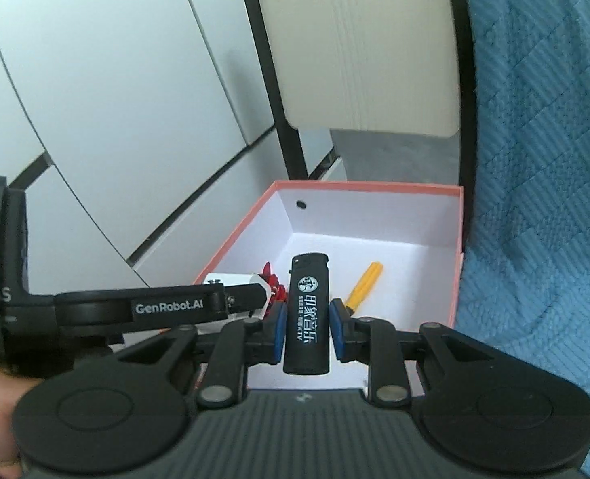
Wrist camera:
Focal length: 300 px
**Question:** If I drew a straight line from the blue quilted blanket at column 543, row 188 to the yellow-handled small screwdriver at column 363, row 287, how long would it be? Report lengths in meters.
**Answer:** 0.30 m

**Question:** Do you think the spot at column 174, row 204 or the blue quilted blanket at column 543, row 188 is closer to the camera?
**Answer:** the blue quilted blanket at column 543, row 188

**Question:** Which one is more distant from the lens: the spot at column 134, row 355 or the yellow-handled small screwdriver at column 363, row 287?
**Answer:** the yellow-handled small screwdriver at column 363, row 287

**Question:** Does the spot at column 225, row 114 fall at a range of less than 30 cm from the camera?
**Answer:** no

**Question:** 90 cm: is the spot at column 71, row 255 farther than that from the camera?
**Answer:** no

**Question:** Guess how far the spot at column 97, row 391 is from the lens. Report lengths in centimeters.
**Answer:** 5 cm

